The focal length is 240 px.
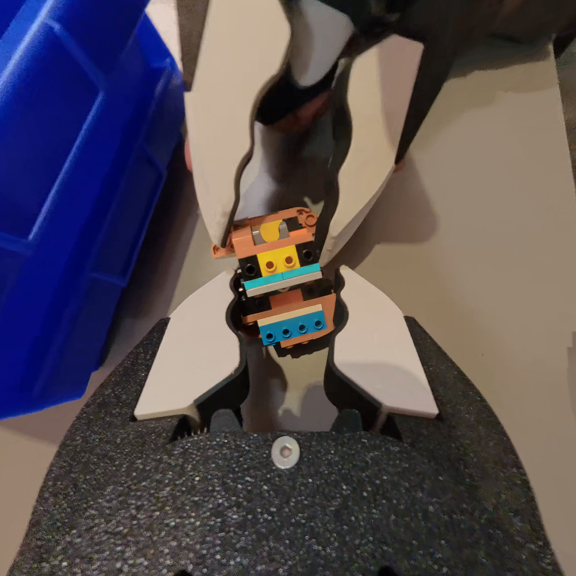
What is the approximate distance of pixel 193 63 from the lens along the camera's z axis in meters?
0.08

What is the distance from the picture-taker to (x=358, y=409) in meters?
0.07

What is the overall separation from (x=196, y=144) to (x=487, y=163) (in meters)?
0.19

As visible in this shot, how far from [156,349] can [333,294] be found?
0.256ft

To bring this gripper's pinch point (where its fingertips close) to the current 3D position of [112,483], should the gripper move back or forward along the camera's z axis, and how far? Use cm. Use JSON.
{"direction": "back", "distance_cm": 9.5}

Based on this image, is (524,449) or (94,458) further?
(524,449)

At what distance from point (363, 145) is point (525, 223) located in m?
0.14

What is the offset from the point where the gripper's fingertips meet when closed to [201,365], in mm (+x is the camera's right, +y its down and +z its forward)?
(-25, 33, -71)

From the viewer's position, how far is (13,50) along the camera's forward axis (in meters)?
0.08

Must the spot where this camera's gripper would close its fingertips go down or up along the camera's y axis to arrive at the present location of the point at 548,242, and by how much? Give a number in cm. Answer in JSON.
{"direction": "up", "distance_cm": 1.9}

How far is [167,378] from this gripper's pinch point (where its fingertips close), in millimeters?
89

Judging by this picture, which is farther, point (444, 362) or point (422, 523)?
point (444, 362)

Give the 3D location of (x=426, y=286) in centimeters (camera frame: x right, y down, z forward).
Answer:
(8.7, -0.1, 15.1)

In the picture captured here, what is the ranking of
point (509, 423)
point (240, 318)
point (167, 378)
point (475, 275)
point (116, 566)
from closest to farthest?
1. point (116, 566)
2. point (167, 378)
3. point (240, 318)
4. point (509, 423)
5. point (475, 275)

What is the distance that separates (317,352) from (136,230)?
0.428ft

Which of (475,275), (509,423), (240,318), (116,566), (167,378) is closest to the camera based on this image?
(116,566)

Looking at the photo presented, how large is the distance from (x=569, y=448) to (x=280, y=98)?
23.1cm

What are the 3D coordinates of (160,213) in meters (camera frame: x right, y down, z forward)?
(-0.096, -0.056, 0.182)

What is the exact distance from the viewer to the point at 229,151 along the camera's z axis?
9.2 centimetres

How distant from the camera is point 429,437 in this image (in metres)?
0.06

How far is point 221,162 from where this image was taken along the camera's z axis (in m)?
0.09

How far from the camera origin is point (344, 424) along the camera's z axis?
5.8cm

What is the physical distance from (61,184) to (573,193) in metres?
0.28

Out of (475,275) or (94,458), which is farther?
(475,275)

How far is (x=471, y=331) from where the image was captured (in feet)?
0.47

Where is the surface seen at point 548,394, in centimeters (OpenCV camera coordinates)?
(14.1, 5.8, 13.1)

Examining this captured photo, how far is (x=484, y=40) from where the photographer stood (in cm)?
18.5
